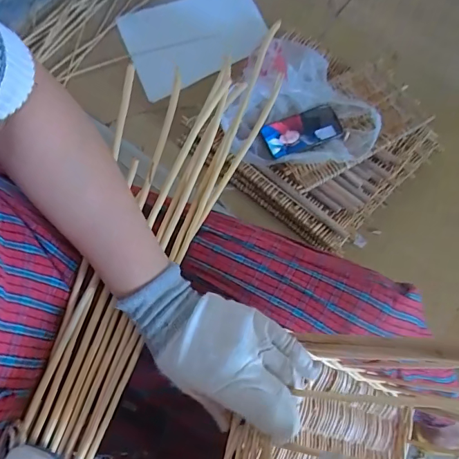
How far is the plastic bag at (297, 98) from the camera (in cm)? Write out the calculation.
Endpoints: (240, 125), (381, 124)
Real span ≈ 27.4 cm
Span in the image = √((381 - 240)² + (125 - 124)²) = 141 px
Focal length ≈ 410 px
Distance = focal length × real span / span in the image = 410 × 27.4 / 141 = 79.7 cm
